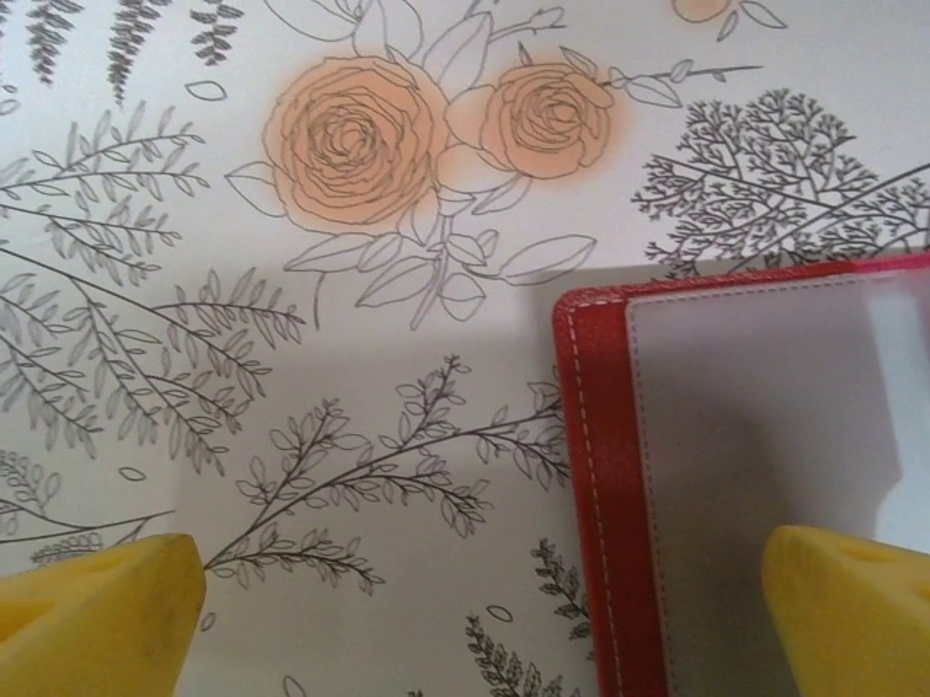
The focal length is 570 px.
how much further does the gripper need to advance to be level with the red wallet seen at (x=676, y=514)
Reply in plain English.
The gripper's remaining advance to be level with the red wallet seen at (x=676, y=514) is 0.011 metres.
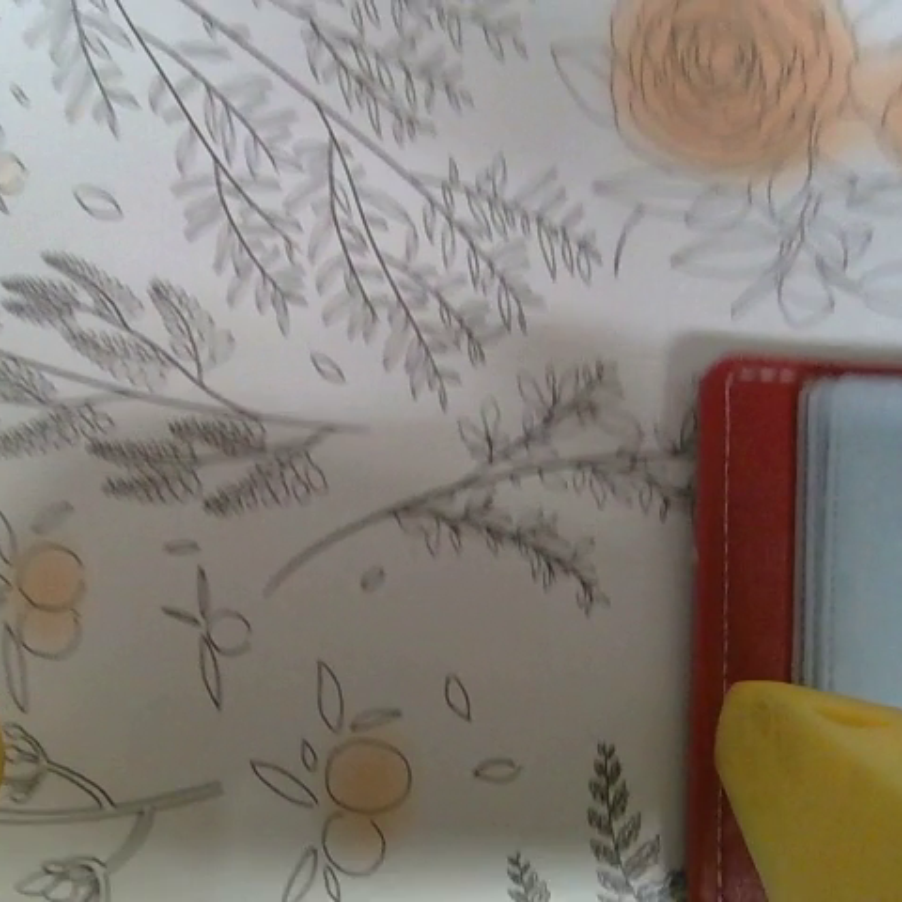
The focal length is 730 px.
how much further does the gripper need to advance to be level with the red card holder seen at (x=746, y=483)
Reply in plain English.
The gripper's remaining advance to be level with the red card holder seen at (x=746, y=483) is 0.027 metres.
